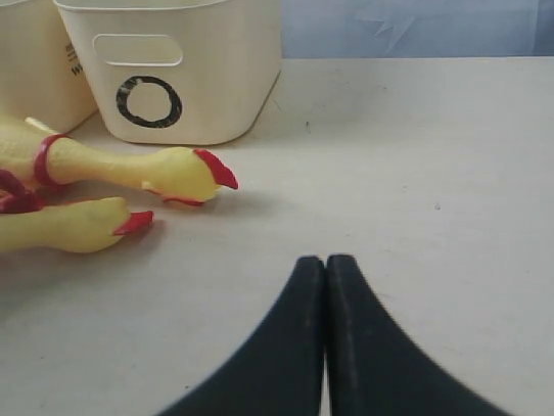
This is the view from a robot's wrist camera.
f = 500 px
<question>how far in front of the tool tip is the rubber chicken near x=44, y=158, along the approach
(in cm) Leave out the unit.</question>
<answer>28.8</answer>
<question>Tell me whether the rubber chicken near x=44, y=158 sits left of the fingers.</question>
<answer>yes</answer>
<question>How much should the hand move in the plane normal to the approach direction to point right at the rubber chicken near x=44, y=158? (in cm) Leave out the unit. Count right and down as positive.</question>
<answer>[-22.5, 7.3]</answer>
